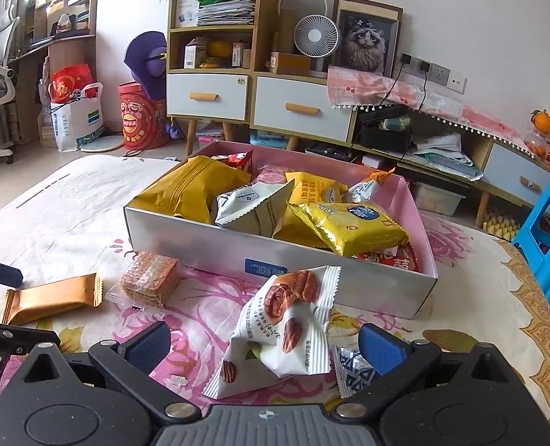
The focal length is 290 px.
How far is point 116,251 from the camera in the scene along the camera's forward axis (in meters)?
0.25

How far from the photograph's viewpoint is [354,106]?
0.97 metres

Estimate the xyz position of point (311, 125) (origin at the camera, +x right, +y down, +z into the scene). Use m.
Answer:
(0.136, -0.371, 1.055)

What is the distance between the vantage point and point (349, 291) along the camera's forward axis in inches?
8.17

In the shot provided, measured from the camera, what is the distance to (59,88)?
1.16 meters

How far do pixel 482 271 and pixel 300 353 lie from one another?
27.9 cm

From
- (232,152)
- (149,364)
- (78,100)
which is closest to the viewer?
(149,364)

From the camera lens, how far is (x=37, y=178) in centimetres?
111.3

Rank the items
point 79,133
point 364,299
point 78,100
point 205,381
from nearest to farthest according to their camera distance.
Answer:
1. point 205,381
2. point 364,299
3. point 78,100
4. point 79,133

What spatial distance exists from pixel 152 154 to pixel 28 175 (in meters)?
0.74

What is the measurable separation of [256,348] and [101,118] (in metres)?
1.83

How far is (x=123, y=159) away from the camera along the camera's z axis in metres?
0.43

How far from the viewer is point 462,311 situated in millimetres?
221

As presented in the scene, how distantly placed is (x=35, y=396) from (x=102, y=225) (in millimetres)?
278

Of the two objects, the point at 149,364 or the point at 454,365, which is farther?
the point at 149,364

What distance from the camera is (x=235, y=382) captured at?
0.14 m

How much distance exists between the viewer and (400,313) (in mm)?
209

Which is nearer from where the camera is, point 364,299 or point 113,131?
point 364,299

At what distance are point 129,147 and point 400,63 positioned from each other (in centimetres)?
135.0

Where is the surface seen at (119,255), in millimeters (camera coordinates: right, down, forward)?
(-145, 28, 244)

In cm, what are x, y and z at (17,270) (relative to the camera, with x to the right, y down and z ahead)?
(-24.0, 3.6, 19.1)

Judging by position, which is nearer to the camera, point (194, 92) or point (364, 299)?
point (364, 299)

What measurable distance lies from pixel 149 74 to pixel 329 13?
833 mm
